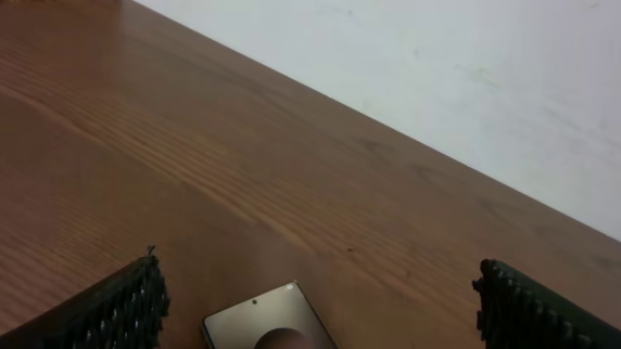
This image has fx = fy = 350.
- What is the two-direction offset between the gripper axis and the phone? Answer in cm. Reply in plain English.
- Just 4.1 cm left and 14.1 cm down.
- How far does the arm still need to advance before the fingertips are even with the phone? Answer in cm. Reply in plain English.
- Approximately 9.7 cm.
